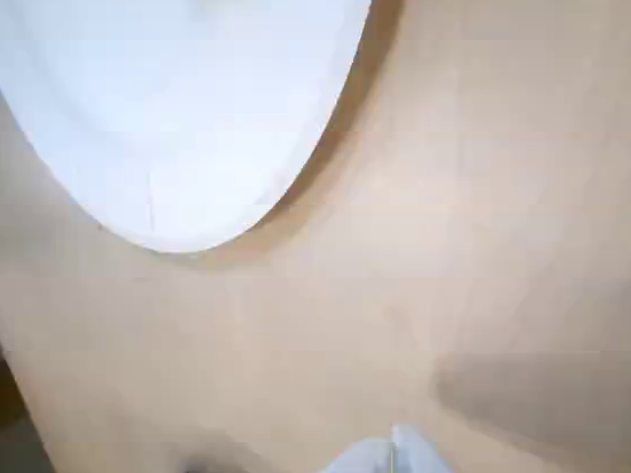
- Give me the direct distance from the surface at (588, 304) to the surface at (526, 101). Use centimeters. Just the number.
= 3.7
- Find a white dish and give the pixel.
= (178, 94)
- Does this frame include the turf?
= No.
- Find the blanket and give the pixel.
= Not in frame.
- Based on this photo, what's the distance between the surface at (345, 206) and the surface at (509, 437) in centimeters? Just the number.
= 6.2
